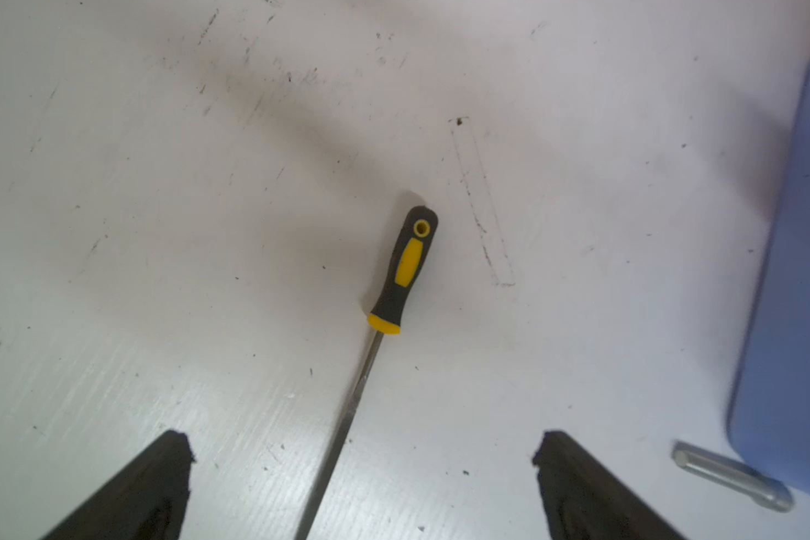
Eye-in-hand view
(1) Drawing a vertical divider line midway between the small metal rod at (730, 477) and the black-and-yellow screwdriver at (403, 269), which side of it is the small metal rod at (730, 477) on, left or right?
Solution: right
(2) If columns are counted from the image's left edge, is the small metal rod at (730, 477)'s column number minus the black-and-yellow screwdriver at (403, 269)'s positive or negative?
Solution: positive
